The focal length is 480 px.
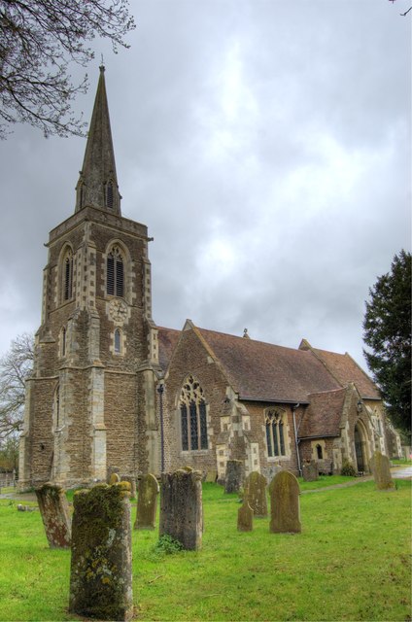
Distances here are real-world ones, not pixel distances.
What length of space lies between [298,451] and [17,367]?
23.2 meters

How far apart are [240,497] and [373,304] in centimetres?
1047

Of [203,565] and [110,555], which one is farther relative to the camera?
[203,565]

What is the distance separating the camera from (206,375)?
79.4 feet

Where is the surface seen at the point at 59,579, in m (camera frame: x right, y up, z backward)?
(-2.13, -3.91, -6.95)

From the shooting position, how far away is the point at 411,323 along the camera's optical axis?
19984 millimetres

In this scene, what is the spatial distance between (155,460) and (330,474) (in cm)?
896

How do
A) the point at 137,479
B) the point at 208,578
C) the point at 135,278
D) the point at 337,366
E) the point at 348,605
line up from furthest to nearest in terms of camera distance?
1. the point at 337,366
2. the point at 135,278
3. the point at 137,479
4. the point at 208,578
5. the point at 348,605

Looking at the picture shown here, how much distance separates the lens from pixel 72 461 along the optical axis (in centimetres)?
2352

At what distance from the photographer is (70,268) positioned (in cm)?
2873

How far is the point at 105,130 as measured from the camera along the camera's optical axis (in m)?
32.7

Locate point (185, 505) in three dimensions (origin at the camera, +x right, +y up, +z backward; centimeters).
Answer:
(-40, -369, -907)

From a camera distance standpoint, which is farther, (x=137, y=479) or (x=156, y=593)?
(x=137, y=479)

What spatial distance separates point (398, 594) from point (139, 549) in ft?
15.9

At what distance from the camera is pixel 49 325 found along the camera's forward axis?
92.9 ft

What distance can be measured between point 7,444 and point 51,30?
41.1 meters

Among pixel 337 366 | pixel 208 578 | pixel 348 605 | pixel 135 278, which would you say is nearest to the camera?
pixel 348 605

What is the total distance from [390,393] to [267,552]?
13.6m

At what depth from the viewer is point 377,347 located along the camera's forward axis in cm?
2103

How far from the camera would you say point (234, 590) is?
6223 millimetres

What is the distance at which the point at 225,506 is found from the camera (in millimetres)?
14859

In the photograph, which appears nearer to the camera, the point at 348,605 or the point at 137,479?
the point at 348,605

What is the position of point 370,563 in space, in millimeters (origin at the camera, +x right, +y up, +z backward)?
(2472, -3785, -7180)
